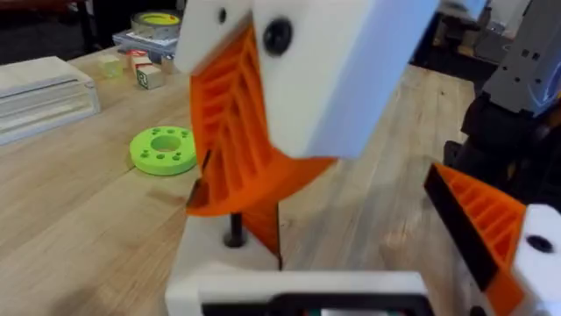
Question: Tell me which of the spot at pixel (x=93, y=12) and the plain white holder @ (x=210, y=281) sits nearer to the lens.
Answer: The plain white holder @ (x=210, y=281), it seems.

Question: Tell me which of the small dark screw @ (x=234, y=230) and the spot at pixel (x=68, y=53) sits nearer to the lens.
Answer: The small dark screw @ (x=234, y=230), it seems.

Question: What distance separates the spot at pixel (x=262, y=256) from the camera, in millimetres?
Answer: Estimated at 122 millimetres.

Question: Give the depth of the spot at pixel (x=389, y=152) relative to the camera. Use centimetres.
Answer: The depth is 51.8 centimetres.

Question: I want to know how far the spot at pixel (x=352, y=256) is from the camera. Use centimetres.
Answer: 34.6 centimetres, roughly.

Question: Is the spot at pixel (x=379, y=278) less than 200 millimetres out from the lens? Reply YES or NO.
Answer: YES

